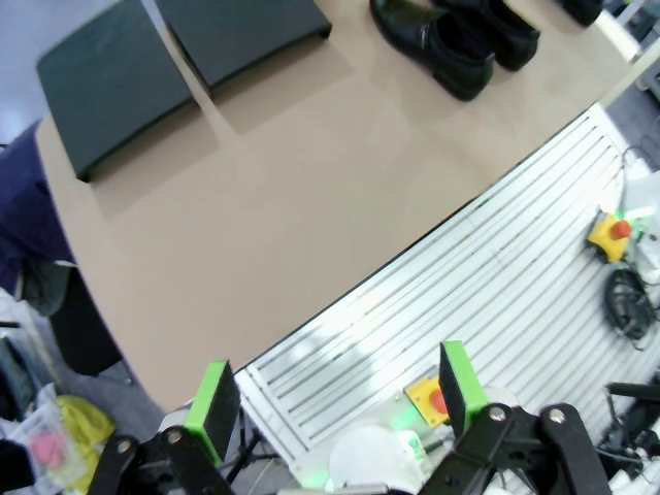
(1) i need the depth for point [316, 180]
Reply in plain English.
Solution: The camera is separated from point [316, 180] by 20.8 inches.
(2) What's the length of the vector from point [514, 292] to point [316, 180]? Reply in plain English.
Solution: A string stretched from point [514, 292] to point [316, 180] would measure 16.8 inches.
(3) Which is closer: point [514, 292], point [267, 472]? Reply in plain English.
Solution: Between point [514, 292] and point [267, 472], the one closer to the camera is point [514, 292].
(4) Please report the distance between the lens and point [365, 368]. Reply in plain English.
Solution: Measured from the camera, point [365, 368] is 24.6 inches away.
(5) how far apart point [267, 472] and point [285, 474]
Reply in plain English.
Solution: The actual distance between point [267, 472] and point [285, 474] is close to 2.7 inches.
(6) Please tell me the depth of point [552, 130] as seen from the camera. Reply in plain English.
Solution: The photo places point [552, 130] at a depth of 22.1 inches.
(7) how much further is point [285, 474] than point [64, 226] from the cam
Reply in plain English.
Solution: Relative to the camera, point [285, 474] is deeper than point [64, 226] by 30.4 inches.
